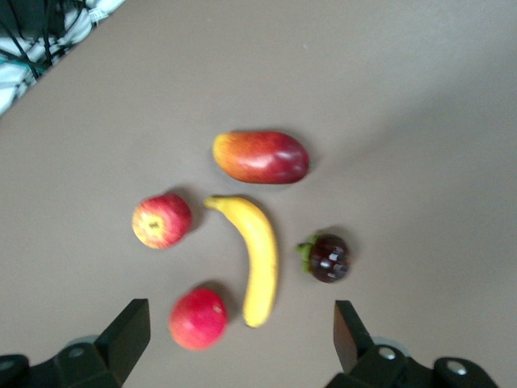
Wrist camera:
In gripper terms, how much left/right and up/down until the tool tip points at the apple at (162,217)? -> left 11.2 cm; up 1.7 cm
distance from fingertips to the banana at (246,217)? -> 24.2 cm
Say the depth of the apple at (162,217). -> 38.9 cm
